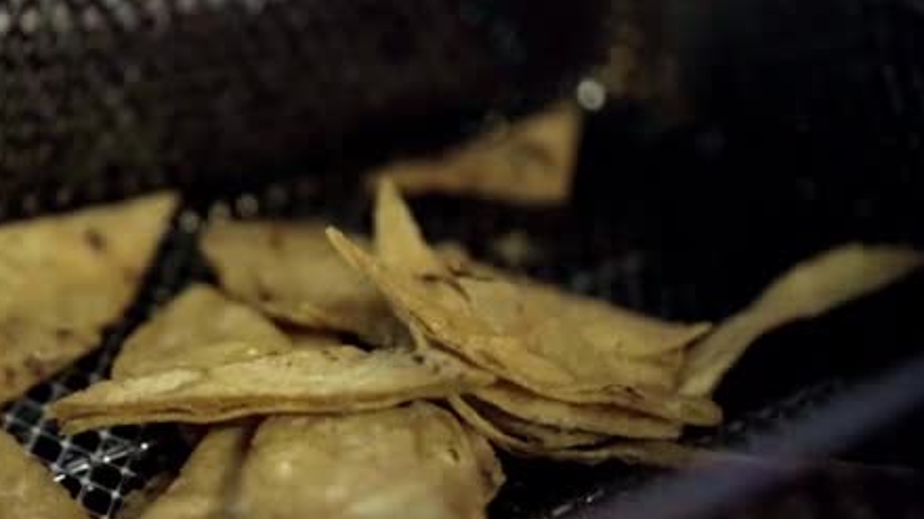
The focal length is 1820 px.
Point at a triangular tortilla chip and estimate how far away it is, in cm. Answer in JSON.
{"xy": [271, 389], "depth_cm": 28.9}
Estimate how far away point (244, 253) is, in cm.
35.5
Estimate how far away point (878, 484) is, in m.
0.25
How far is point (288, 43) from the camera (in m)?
0.38
